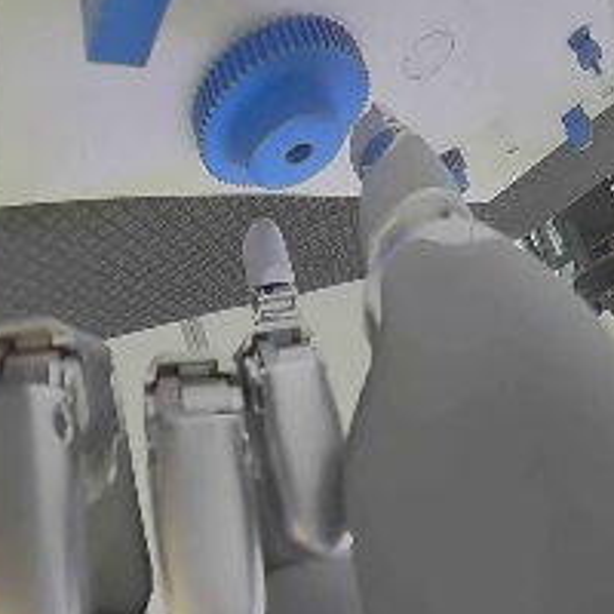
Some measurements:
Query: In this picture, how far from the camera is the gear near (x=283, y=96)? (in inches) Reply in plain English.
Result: Somewhere near 4.6 in.
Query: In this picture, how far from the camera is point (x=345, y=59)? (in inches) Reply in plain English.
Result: Somewhere near 4.8 in.
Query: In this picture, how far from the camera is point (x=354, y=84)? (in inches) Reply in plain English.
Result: Somewhere near 5.1 in.
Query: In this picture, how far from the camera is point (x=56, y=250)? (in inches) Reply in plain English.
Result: Somewhere near 6.3 in.
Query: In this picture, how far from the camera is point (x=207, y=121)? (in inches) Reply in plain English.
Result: Somewhere near 4.7 in.
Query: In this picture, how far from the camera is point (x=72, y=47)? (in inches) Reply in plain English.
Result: Somewhere near 3.5 in.
